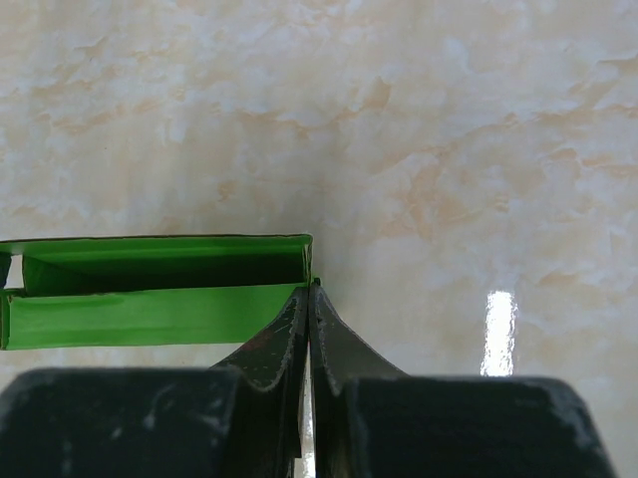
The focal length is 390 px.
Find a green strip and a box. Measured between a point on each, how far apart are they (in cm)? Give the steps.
Green strip: at (224, 314), depth ≈ 15.1 cm
Box: at (233, 296), depth ≈ 15.0 cm
Difference in the image plane ≈ 0.8 cm
Depth difference = 15.1 − 15.0 = 0.1 cm
Total distance = √(difference in the image plane² + depth difference²) = √(0.8² + 0.1²) = 0.8 cm
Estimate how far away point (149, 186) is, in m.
0.26
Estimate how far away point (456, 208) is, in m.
0.22
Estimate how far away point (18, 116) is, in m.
0.29
